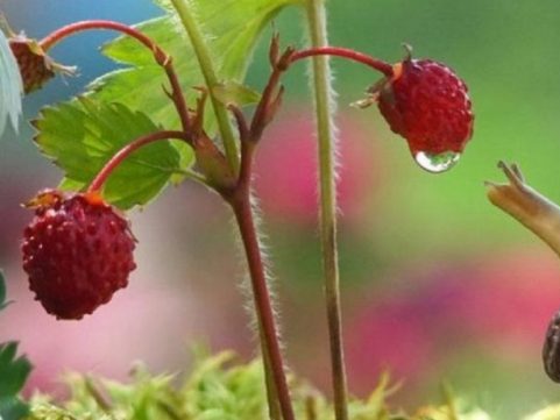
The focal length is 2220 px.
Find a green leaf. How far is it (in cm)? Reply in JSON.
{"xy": [99, 142], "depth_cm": 24.7}
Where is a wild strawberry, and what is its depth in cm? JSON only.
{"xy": [76, 253], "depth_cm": 22.1}
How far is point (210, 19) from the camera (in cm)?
25.9
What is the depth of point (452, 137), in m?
0.241
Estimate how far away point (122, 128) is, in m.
0.246
